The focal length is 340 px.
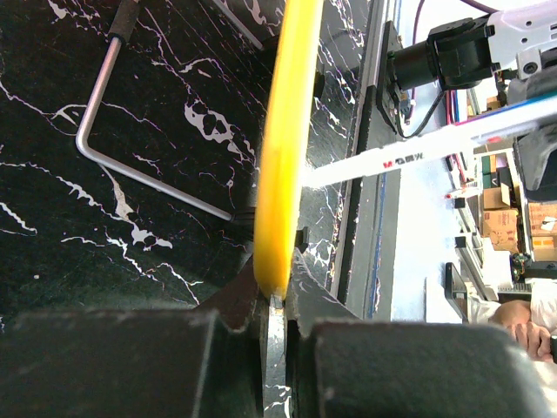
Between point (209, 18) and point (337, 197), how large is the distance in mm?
210

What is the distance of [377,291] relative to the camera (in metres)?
0.41

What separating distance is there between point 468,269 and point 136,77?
957 millimetres

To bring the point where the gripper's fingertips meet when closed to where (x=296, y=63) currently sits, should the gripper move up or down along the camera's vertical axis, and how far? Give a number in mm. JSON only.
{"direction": "up", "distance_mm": 58}

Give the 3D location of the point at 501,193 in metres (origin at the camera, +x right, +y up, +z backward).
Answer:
(2.243, 0.186, -3.396)

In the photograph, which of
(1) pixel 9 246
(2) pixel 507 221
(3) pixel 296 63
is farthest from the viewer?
(2) pixel 507 221

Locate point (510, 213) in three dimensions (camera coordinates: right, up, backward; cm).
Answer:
(222.5, -1.5, -323.9)

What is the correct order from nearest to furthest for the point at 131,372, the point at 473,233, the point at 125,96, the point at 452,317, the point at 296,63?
1. the point at 131,372
2. the point at 296,63
3. the point at 125,96
4. the point at 452,317
5. the point at 473,233

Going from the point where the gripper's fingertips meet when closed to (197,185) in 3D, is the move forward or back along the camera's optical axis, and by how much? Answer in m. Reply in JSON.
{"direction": "forward", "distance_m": 0.072}

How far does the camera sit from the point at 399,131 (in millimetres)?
542

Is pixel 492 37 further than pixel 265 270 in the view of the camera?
Yes

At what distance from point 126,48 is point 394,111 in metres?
0.43

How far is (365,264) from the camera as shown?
15.85 inches

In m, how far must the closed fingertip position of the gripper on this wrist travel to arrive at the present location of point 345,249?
0.24

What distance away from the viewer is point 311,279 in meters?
0.12

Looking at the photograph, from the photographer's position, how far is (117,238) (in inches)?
6.90

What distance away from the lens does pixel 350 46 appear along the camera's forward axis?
1.470 ft

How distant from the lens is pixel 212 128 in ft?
0.78

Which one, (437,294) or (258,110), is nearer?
(258,110)

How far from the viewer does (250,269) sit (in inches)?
4.88

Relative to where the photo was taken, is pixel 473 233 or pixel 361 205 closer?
pixel 361 205

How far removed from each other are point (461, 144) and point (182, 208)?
0.510 ft

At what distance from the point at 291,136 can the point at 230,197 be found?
16.3 centimetres

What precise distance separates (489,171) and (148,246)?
4.15 m

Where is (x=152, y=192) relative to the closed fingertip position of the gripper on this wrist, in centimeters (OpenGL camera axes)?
(-7.1, 3.1, -4.5)

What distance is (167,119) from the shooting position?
0.21 meters

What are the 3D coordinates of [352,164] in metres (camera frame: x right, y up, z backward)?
(0.031, 0.020, -0.144)
